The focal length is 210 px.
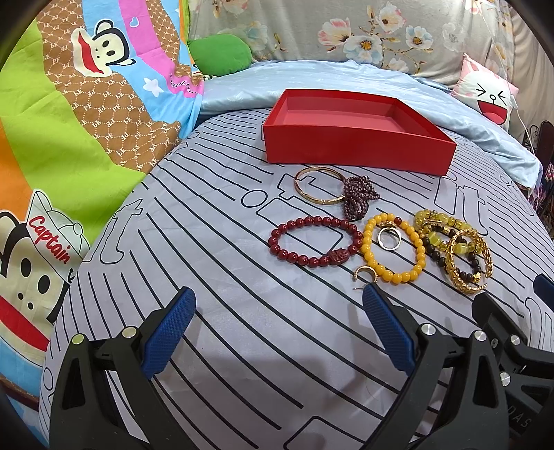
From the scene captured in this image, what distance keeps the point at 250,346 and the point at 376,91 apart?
1.994ft

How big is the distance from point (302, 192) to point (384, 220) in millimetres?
82

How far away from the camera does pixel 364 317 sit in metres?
0.119

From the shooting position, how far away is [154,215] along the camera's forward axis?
0.200 m

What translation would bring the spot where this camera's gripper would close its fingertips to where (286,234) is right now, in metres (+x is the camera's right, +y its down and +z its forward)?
(0.008, -0.027, 0.043)

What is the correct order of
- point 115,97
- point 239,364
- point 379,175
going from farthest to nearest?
point 115,97
point 379,175
point 239,364

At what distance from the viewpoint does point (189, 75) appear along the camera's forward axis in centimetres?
49.5

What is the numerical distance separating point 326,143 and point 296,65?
92.2 cm

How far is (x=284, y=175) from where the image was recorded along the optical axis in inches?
9.06

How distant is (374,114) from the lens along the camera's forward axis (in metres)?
0.375

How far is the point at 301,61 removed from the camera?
0.861 metres

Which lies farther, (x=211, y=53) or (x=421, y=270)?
(x=211, y=53)

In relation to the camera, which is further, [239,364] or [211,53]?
[211,53]

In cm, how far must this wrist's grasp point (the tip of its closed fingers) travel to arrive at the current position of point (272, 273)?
1.9

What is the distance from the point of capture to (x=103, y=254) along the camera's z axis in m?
0.166

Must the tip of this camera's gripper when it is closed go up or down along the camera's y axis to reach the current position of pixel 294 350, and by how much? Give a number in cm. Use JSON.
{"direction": "down", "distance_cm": 3.9}

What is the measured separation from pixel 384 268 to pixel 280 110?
296mm

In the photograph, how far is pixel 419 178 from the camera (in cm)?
21.4

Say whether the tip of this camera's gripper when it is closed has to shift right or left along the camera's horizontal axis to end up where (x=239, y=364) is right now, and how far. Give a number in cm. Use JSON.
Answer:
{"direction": "left", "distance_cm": 2.2}

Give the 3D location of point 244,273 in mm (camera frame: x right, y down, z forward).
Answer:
(-23, 35, 150)

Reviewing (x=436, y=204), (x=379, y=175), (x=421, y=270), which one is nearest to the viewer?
(x=421, y=270)

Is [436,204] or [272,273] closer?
[272,273]

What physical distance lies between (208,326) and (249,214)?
0.104m

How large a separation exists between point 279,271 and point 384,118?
40.3 cm

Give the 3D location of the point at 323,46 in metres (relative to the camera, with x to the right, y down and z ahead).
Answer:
(0.248, -0.946, 0.814)

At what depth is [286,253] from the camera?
0.504ft

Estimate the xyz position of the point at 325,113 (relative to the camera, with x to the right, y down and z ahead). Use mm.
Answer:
(98, -225, 378)
